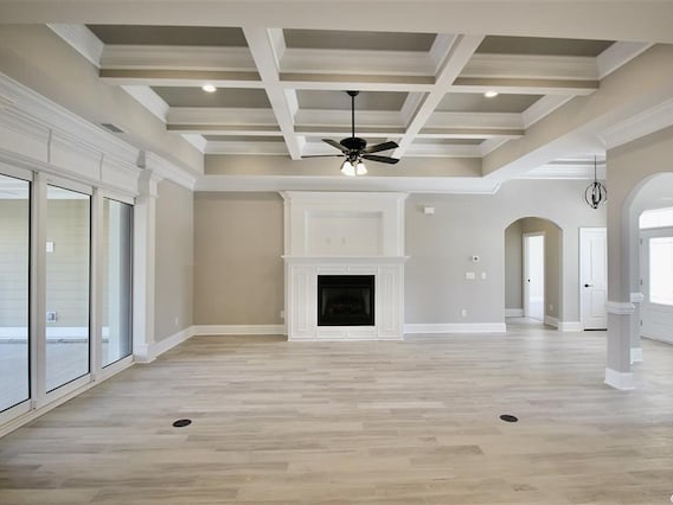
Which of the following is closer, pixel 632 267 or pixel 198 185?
pixel 632 267

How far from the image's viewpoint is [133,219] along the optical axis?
191 inches

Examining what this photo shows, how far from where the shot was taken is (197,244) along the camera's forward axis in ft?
21.3

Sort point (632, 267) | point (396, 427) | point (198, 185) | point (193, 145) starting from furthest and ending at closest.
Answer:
point (198, 185) → point (193, 145) → point (632, 267) → point (396, 427)

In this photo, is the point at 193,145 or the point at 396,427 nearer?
the point at 396,427

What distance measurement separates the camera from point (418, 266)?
6.71 metres

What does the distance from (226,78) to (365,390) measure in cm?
331

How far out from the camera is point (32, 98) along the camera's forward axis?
291 centimetres

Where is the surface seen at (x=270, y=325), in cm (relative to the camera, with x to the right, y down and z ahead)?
(-120, 134, 654)

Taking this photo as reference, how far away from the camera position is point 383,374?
171 inches

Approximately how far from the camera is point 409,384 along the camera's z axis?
3964mm

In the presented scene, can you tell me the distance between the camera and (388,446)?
2.65m

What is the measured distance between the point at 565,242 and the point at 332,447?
6.36 meters

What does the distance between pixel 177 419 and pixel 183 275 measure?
3.31 metres

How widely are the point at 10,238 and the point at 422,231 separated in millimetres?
5751

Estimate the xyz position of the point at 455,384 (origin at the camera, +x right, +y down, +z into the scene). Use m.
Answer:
(1.33, 1.48, 3.95)

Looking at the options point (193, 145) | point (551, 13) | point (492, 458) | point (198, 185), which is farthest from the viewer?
point (198, 185)

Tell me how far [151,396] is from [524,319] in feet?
25.4

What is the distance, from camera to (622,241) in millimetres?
3792

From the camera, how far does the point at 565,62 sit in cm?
321

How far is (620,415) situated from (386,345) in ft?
10.4

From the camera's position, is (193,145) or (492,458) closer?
(492,458)

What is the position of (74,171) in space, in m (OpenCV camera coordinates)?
(-2.62, -0.81, 3.58)
